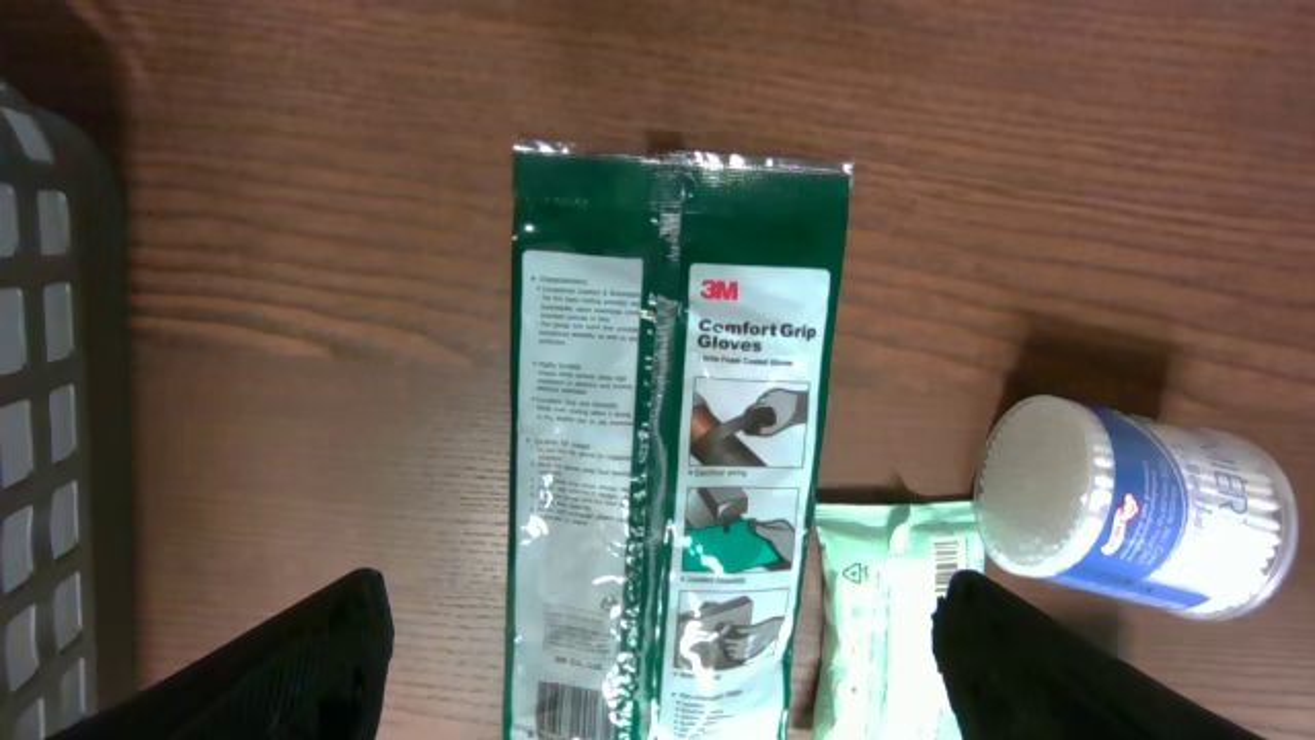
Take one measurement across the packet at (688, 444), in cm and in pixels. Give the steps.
True size: about 13.3 cm
Opposite edges: (515, 441), (819, 447)
Size in pixels = sqrt((819 - 515)^2 + (447 - 441)^2) = 304 px
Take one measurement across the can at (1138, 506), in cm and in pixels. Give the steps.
True size: about 6.9 cm
Opposite edges: (1116, 596), (1158, 425)
Size in pixels = sqrt((1158 - 1116)^2 + (596 - 425)^2) = 176 px
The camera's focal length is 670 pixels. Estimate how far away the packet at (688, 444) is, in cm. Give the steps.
Distance = focal length * true size / size in pixels = 670 * 13.3 / 304 = 29.3 cm
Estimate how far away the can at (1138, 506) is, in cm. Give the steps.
Distance = focal length * true size / size in pixels = 670 * 6.9 / 176 = 26.3 cm
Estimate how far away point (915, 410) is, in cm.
30.8
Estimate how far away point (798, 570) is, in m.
0.304
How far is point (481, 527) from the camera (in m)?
0.305
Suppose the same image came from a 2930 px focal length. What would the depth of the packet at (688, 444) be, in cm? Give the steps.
Distance = focal length * true size / size in pixels = 2930 * 13.3 / 304 = 128.2 cm
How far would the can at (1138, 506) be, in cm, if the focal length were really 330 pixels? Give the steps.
Distance = focal length * true size / size in pixels = 330 * 6.9 / 176 = 12.9 cm
